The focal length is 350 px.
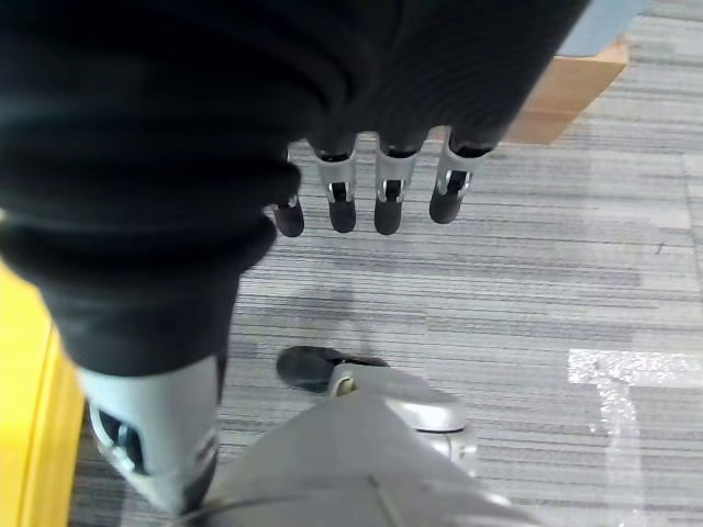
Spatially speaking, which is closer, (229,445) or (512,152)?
(229,445)

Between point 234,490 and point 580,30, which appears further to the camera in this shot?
point 580,30

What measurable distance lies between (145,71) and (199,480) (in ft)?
0.224

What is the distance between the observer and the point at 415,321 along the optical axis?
60.4 cm

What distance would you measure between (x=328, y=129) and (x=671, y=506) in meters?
0.816

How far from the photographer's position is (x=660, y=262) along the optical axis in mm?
610

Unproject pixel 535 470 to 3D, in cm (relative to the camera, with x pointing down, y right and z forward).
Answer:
(30.5, 32.1, 55.7)

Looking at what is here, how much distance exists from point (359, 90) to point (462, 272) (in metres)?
0.597

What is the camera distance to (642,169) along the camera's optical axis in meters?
0.642

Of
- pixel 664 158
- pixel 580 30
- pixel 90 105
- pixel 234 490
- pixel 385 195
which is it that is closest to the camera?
pixel 90 105

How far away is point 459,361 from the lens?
59.0 centimetres

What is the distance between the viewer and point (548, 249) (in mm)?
620

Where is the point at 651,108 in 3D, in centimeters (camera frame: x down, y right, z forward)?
(-33.3, 61.2, 66.3)

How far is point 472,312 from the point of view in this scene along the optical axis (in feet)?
1.983

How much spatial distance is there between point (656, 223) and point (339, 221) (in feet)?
2.366

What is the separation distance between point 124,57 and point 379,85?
0.043 m

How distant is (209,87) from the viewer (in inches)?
1.65

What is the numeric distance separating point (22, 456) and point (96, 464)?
0.212m

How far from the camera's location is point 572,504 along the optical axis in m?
0.547

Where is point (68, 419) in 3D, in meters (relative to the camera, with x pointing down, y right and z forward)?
(0.158, -0.301, 0.393)

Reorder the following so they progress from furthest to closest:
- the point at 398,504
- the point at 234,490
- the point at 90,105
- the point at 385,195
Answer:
1. the point at 385,195
2. the point at 398,504
3. the point at 234,490
4. the point at 90,105

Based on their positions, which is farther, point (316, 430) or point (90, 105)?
point (316, 430)

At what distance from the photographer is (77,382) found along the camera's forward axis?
404 millimetres
